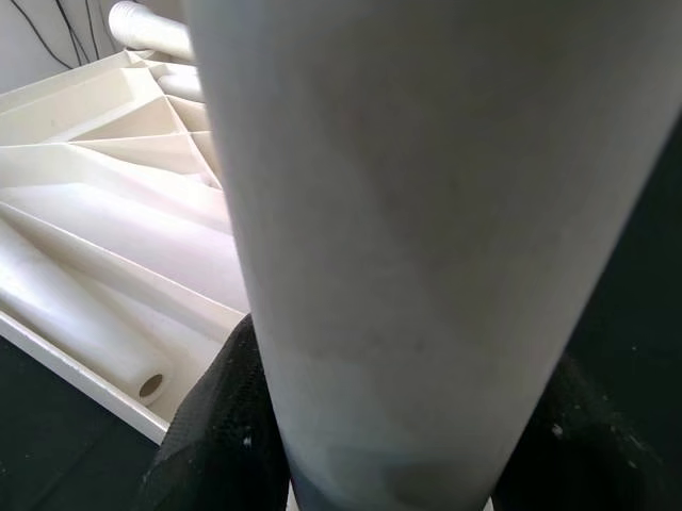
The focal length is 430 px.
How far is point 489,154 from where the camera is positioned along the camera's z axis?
0.039 meters

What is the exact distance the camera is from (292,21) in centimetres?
3.7

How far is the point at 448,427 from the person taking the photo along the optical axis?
0.052 meters

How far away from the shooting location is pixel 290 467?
0.067m

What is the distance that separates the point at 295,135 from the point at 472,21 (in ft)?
0.059

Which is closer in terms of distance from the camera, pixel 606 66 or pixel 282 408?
pixel 606 66

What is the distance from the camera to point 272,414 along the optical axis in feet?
0.206

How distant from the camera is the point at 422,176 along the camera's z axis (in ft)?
0.132

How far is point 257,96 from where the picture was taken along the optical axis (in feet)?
0.136

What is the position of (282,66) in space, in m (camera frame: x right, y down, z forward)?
(-0.005, -0.016, 0.039)

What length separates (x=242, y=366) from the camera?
0.216 feet

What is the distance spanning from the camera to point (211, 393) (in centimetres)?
6.2

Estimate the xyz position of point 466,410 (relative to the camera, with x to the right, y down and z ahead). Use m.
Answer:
(0.015, 0.019, 0.052)

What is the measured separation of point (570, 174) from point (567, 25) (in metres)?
0.013

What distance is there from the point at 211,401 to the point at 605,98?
5.8 cm

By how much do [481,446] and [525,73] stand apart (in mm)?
45

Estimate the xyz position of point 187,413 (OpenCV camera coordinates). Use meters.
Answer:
(-0.021, 0.023, 0.061)

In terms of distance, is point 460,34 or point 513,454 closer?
point 460,34

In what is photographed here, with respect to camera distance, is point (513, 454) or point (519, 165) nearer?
point (519, 165)
